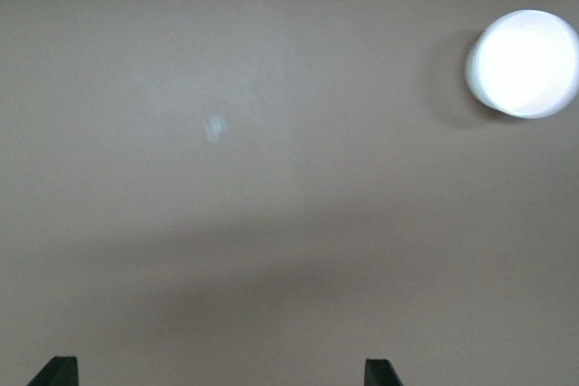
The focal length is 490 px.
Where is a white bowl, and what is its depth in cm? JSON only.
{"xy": [527, 64], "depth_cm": 57.8}
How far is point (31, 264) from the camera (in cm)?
58.1
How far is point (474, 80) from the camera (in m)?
0.578
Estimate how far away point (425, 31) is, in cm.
58.0
